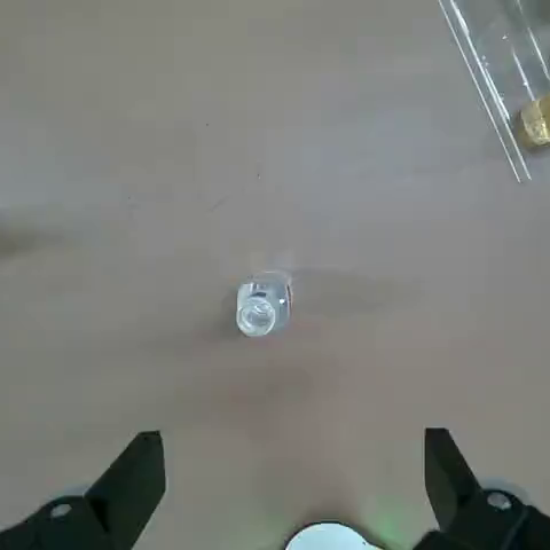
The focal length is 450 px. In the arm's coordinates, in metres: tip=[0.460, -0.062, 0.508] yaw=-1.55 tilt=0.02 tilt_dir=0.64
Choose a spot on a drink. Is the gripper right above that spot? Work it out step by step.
Drink: pixel (261, 307)
Spot straight below the gripper: (321, 279)
Gap right in the picture: about -0.064 m
Gap up in the picture: about -0.014 m
Picture right, in the arm's axes = (cos(yaw), sin(yaw)) = (cos(-1.55), sin(-1.55)) = (0.021, -1.000)
Picture up, in the arm's axes = (-sin(yaw), cos(yaw)) = (1.000, 0.021)
Move = gap right * picture right + gap up * picture up = -0.064 * (0.021, -1.000) + (-0.014) * (1.000, 0.021) = (-0.015, 0.064) m
New position = tip + move = (0.460, -0.062) + (-0.015, 0.064) = (0.445, 0.002) m
Length of the move = sqrt((-0.015)^2 + 0.064^2) = 0.066 m
Lined up (within 0.02 m)? 0.066 >= 0.02, so no
